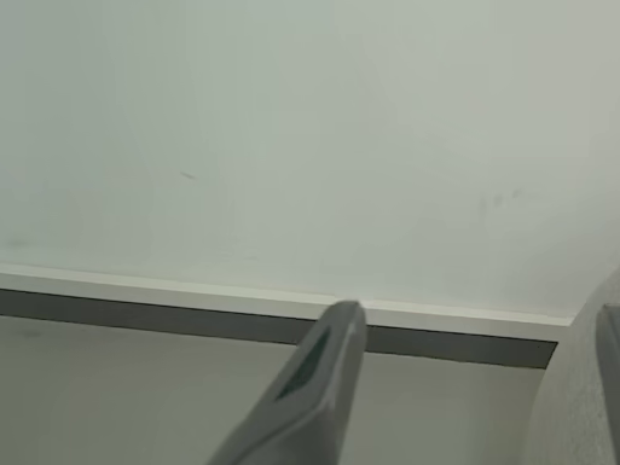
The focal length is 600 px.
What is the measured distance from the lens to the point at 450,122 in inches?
19.70

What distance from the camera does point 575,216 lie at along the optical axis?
51.0 centimetres

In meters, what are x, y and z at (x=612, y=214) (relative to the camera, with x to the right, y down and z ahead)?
(0.271, -0.020, 0.497)

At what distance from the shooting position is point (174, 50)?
53.9 centimetres

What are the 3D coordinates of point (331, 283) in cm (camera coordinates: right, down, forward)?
(2.2, 5.2, 62.7)

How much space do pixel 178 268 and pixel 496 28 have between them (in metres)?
0.400

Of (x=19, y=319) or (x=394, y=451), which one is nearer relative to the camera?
(x=394, y=451)

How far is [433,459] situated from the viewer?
529 mm

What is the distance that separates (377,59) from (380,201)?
0.130 m

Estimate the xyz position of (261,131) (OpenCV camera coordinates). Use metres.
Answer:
(-0.039, -0.087, 0.556)

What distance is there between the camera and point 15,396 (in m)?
0.649

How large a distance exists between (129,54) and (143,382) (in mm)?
311

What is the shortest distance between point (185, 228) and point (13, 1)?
22.4 centimetres

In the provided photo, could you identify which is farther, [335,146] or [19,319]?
[19,319]

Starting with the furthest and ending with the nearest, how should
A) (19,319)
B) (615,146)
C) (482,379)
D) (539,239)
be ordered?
(19,319)
(482,379)
(539,239)
(615,146)

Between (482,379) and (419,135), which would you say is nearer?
(419,135)

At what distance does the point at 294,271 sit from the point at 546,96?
307 millimetres

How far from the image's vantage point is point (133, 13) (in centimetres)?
53.2

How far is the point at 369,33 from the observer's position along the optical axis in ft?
1.584

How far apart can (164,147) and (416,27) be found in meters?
0.254

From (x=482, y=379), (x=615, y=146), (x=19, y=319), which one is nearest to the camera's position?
(x=615, y=146)

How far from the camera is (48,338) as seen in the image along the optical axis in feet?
2.355

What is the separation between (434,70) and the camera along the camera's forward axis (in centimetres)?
48.2
